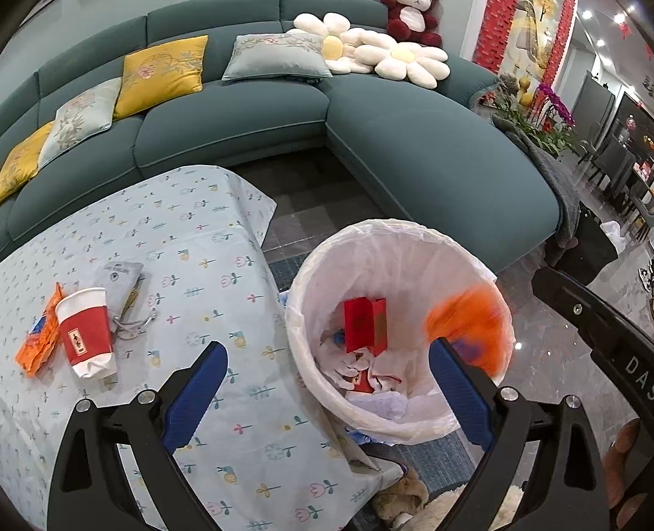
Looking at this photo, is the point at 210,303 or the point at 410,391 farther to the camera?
the point at 410,391

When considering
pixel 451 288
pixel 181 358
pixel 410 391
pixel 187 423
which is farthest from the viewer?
pixel 410 391

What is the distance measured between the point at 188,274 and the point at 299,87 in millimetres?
852

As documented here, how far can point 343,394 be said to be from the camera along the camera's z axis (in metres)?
0.38

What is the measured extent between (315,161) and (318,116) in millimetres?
369

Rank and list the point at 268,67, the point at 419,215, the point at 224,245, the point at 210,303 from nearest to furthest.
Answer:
1. the point at 210,303
2. the point at 224,245
3. the point at 419,215
4. the point at 268,67

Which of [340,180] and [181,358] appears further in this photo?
[340,180]

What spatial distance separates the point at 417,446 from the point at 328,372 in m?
0.40

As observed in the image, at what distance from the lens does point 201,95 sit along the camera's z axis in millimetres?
725

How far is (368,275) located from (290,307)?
172mm

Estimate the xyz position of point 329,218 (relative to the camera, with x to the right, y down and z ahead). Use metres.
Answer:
(0.008, -0.176, 0.974)

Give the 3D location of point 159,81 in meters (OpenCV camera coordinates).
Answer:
(-0.654, -0.721, 0.665)

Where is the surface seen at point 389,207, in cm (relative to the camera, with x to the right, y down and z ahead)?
(16.3, -15.2, 65.9)

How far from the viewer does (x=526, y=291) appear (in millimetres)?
871

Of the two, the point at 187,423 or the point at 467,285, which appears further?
the point at 467,285

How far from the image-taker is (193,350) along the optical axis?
0.23m

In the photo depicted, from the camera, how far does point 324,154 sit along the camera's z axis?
1.22 meters

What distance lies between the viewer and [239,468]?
16.6cm

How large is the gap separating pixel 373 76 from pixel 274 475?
1390 mm

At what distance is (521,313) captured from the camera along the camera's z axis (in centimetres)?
80.8

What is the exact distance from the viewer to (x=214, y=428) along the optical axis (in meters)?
0.18

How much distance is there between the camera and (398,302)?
16.13 inches

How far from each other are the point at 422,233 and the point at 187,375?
0.31 metres
